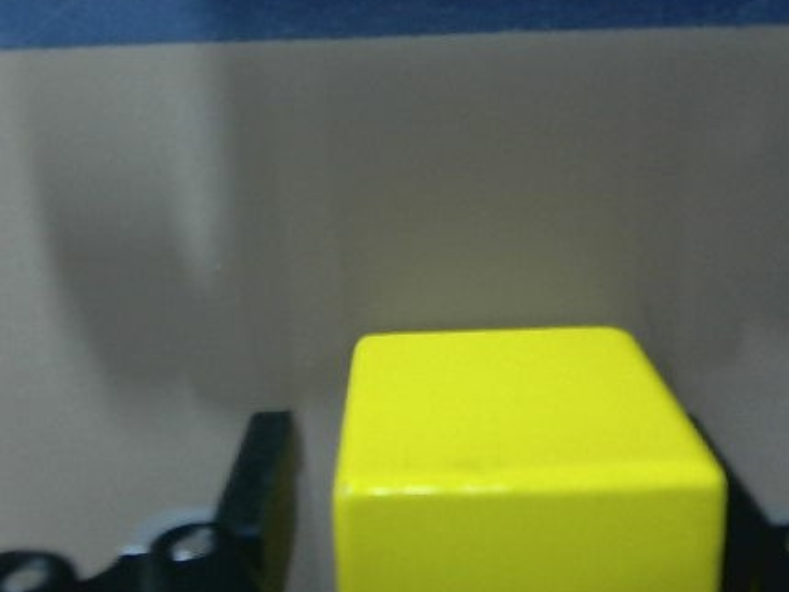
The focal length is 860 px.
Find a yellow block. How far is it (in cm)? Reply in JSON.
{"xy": [526, 477], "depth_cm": 11.1}
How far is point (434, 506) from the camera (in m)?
0.110
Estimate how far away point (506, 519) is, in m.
0.110
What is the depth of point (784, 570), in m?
0.102
